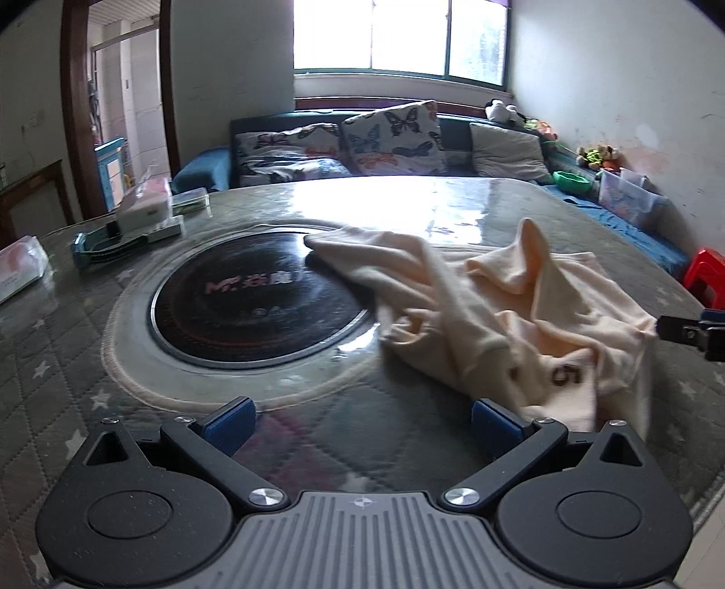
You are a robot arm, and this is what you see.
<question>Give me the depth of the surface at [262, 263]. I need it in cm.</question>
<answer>Around 35.4 cm</answer>
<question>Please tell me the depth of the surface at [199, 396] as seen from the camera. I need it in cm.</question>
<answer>Around 20.6 cm</answer>
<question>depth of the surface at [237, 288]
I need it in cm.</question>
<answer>Around 31.5 cm</answer>
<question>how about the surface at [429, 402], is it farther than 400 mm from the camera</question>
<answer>No</answer>
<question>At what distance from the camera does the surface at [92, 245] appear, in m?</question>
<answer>Around 0.363 m</answer>
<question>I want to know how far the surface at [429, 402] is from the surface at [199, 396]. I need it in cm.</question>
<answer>Around 15.5 cm</answer>
